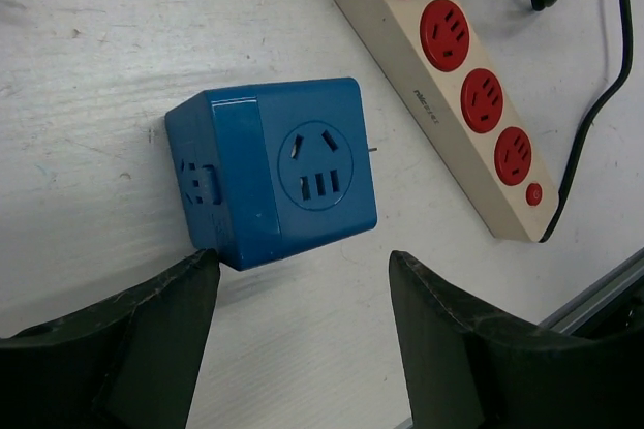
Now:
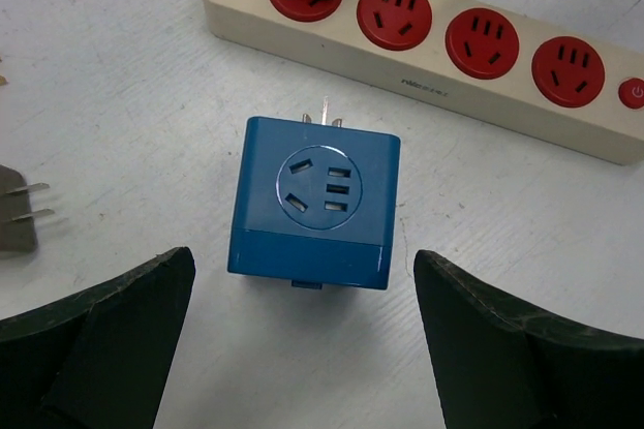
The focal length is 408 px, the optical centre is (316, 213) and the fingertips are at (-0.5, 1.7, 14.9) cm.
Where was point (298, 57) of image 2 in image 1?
[348, 10]
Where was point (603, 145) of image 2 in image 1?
[499, 218]
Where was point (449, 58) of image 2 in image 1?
[460, 97]
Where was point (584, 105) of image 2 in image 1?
[510, 186]
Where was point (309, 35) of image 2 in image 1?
[382, 3]
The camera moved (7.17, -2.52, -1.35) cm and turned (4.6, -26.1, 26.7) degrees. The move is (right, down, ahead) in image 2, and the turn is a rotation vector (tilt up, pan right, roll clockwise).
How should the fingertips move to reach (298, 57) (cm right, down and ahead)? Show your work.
In image 1: (348, 10)
Lens distortion: small
Corrected for the turn = (348, 10) rotated by (-4.6, 26.1, -26.7) degrees = (443, -4)
Disparity in x = 443 - 298 = 145 px
Pixels from centre = 443 - 316 = 127 px
Depth = (focal length * move right - pixels from centre * move ahead) / disparity = (408 * 7.17 - 127 * (-1.35)) / 145 = (2925.36 - (-171.45)) / 145 = 3096.81 / 145 = 21.4 cm
Right of the camera = (x - centre x) * depth / focal length = (298 - 316) * 21.4 / 408 = -0.9 cm
Down from the camera = (y - centre y) * depth / focal length = (57 - 213) * 21.4 / 408 = -8.2 cm
Offset = (right, down, depth) - fingertips = (-0.9, -8.2, 21.4) - (-0.5, 1.7, 14.9) = (-0.4, -9.9, 6.5) cm
Between the fingers? no
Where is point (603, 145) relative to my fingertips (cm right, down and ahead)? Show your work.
In image 1: (499, 218)
Lens distortion: small
Corrected for the turn = (499, 218) rotated by (-4.6, 26.1, -26.7) degrees = (776, 88)
Disparity in x = 776 - 603 = 173 px
Pixels from centre = 776 - 316 = 460 px
Depth = (focal length * move right - pixels from centre * move ahead) / disparity = (408 * 7.17 - 460 * (-1.35)) / 173 = (2925.36 - (-621)) / 173 = 3546.36 / 173 = 20.5 cm
Right of the camera: about 14.6 cm
Down from the camera: about -3.5 cm
Offset = (right, down, depth) - fingertips = (14.6, -3.5, 20.5) - (-0.5, 1.7, 14.9) = (15.1, -5.2, 5.6) cm
Between the fingers? no
